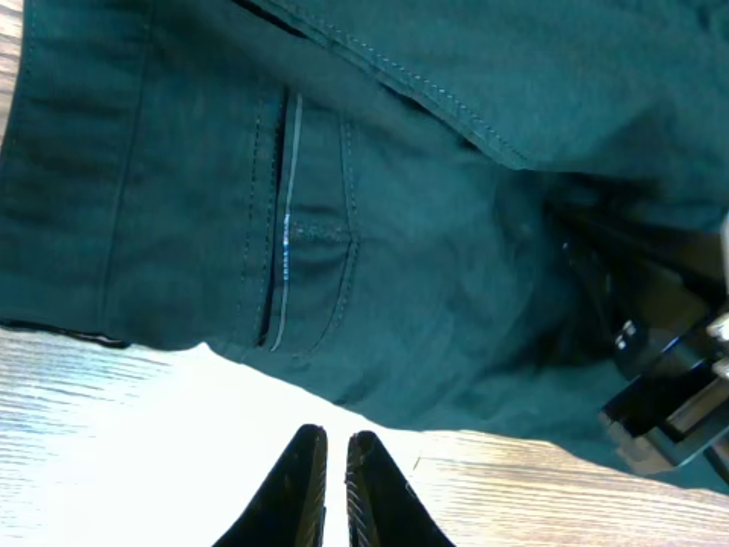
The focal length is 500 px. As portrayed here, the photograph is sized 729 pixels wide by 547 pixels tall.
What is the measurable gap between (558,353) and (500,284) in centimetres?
5.1

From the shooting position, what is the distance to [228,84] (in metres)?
0.200

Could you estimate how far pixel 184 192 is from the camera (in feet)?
0.664

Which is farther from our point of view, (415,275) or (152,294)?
(415,275)

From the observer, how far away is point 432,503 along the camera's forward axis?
11.55 inches

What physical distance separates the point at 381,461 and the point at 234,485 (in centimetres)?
20.9

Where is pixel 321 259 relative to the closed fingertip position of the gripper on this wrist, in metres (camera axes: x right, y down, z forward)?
(-0.014, -0.040, 0.122)

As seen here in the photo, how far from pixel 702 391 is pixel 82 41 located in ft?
0.826

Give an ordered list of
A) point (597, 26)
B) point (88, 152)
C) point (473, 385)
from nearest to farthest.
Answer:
point (88, 152) → point (597, 26) → point (473, 385)

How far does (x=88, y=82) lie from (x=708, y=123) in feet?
0.882

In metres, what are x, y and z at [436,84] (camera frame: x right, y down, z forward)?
(0.028, -0.074, 0.196)

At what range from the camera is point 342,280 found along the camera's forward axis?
0.219 metres

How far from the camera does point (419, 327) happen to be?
0.232 metres

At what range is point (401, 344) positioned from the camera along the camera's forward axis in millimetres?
230

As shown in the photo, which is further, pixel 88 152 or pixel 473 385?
pixel 473 385

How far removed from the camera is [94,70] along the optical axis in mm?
185

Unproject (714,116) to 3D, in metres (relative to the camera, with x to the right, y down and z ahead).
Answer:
(0.161, -0.072, 0.233)

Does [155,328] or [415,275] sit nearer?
[155,328]

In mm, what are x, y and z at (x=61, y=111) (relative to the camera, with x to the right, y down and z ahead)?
(-118, -63, 186)

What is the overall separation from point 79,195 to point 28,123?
3.2cm

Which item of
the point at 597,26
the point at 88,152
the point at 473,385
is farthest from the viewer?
the point at 473,385

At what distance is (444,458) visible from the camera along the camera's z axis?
285mm

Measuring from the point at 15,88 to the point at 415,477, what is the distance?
268 mm

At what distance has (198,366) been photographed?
0.756 ft

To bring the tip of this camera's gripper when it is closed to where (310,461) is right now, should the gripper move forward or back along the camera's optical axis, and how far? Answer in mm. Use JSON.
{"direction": "back", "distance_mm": 18}

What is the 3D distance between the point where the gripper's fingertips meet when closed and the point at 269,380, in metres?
0.154

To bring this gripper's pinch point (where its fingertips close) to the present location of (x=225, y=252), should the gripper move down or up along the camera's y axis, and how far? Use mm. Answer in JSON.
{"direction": "up", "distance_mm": 43}
